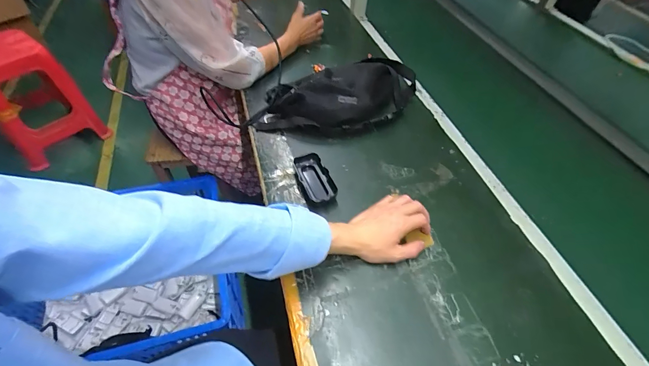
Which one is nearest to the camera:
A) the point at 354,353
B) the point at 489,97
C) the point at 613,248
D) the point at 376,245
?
the point at 354,353

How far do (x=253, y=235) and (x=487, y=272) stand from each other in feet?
1.19

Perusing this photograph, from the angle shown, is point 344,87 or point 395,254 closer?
point 395,254

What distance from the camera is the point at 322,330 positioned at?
0.44 metres

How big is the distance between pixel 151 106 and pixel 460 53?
0.93 meters

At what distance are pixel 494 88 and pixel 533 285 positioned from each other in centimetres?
68.1

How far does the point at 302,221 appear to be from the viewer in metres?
0.42

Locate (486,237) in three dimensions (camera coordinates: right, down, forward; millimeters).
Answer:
(265, 90, 531)

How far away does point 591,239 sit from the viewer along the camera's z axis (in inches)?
32.64

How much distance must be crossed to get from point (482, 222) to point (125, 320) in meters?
1.05

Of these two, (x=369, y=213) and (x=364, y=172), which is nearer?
(x=369, y=213)

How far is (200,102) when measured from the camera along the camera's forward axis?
775mm

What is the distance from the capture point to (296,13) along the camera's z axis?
839mm

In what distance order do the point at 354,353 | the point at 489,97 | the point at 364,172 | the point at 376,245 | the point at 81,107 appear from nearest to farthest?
the point at 354,353, the point at 376,245, the point at 364,172, the point at 489,97, the point at 81,107

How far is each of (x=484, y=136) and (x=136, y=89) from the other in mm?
1026

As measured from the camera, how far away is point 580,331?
0.44 m

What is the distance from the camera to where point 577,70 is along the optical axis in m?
1.19

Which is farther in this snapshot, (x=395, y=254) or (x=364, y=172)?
(x=364, y=172)

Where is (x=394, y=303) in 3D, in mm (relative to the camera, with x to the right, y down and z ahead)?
(101, 172, 465)

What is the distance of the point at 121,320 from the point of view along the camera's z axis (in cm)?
99.3

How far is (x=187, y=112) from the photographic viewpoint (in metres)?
0.79

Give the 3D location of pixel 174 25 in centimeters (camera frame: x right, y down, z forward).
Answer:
(-28.0, -29.3, 60.4)

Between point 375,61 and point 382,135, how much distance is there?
18.1 cm
